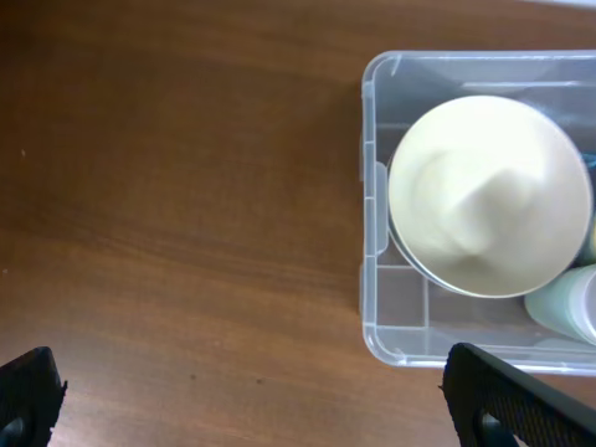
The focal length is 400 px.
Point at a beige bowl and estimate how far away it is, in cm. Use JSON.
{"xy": [492, 190], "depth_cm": 44.6}
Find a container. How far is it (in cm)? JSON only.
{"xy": [587, 87], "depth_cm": 38.9}
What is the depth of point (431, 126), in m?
0.416
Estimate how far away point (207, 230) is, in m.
0.496
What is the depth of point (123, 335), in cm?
48.4
